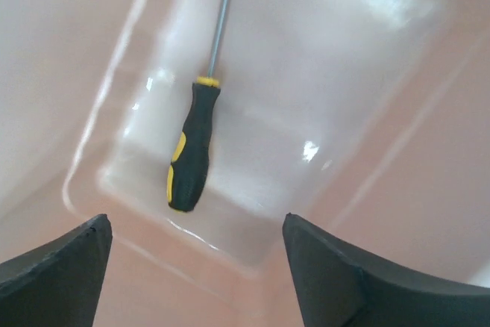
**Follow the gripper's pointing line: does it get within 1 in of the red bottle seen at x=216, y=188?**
I can't tell, because I don't see any red bottle.

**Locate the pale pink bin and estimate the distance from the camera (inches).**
x=406, y=148, 7.4 in

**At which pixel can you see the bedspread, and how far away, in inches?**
The camera can't see the bedspread from here.

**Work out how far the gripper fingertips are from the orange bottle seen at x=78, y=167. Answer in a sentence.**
I don't see the orange bottle anywhere in the frame.

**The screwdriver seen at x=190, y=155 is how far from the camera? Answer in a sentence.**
That's 10.0 in.

